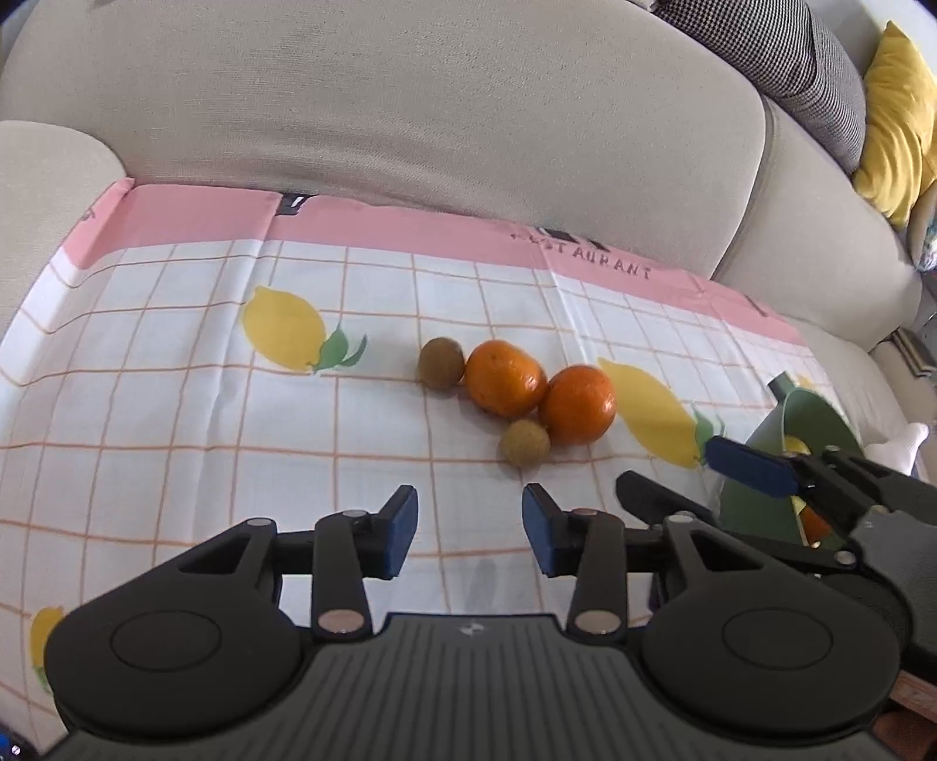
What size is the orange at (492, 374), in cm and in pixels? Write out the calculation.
Real size ≈ 4.5 cm
Endpoints: (467, 361), (541, 399)
Size in pixels = √((541 - 467)² + (399 - 361)²) = 83 px
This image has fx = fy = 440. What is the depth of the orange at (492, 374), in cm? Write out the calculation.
Depth = focal length · real size / size in pixels = 440 · 4.5 / 83 = 23.9 cm
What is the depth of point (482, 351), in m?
0.236
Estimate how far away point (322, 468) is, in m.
0.205
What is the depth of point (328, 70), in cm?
30.3
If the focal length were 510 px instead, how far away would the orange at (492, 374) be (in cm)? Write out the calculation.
Depth = focal length · real size / size in pixels = 510 · 4.5 / 83 = 27.7 cm
